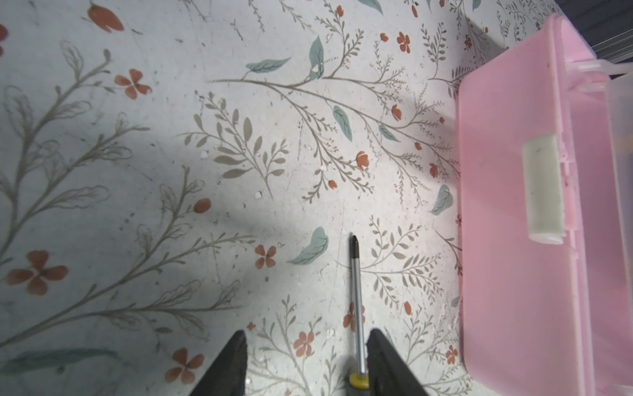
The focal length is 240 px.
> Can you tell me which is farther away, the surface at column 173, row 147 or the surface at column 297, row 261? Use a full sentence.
Of the surface at column 173, row 147 and the surface at column 297, row 261, the one with the larger depth is the surface at column 297, row 261.
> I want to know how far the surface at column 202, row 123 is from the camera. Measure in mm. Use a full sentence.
Seen from the camera, the surface at column 202, row 123 lies at a depth of 116mm.
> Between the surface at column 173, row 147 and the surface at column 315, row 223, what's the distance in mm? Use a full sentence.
The distance separating the surface at column 173, row 147 and the surface at column 315, row 223 is roughly 80mm.
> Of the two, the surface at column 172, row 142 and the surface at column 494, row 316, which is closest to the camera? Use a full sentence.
Comparing the surface at column 172, row 142 with the surface at column 494, row 316, the nearer to the camera is the surface at column 172, row 142.
